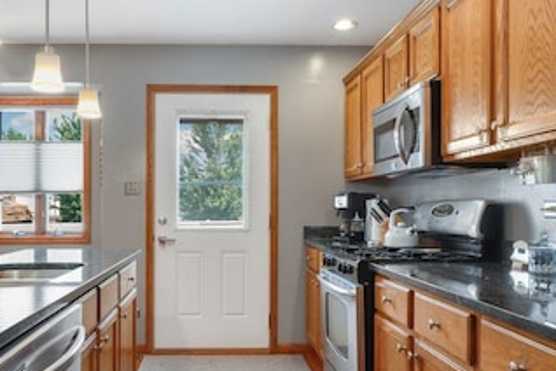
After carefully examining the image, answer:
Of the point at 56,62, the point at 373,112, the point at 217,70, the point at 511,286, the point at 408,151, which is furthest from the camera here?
the point at 217,70

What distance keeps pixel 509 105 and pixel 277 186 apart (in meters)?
2.27

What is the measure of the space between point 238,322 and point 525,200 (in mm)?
2316

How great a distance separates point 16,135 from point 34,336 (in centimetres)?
355

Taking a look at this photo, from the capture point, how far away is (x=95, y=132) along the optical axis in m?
4.01

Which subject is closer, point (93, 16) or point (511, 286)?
point (511, 286)

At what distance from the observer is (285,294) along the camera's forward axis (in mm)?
4027

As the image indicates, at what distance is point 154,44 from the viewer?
399cm

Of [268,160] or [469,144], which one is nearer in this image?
[469,144]

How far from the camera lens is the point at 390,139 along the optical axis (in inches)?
118

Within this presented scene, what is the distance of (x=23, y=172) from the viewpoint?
4045mm

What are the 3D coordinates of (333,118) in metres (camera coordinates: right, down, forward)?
(0.41, -0.53, 4.17)

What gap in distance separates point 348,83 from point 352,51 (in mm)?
344

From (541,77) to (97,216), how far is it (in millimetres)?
3288

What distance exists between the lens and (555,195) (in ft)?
7.44

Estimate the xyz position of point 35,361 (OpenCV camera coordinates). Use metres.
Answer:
(-0.57, 0.41, 1.09)

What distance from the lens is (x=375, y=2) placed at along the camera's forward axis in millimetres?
3407

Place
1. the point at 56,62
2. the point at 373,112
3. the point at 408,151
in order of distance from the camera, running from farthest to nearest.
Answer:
1. the point at 373,112
2. the point at 408,151
3. the point at 56,62

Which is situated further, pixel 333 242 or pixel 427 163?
pixel 333 242

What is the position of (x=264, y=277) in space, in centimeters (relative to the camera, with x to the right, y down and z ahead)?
(-13, 74, 402)

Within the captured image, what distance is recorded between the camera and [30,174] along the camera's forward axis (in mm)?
4045

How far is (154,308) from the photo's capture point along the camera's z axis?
12.7 ft

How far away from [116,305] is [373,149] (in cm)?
193
